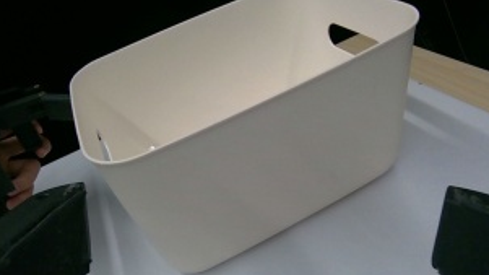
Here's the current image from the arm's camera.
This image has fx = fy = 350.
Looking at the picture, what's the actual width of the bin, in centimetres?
22.8 cm.
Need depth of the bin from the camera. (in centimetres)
22.1 cm.
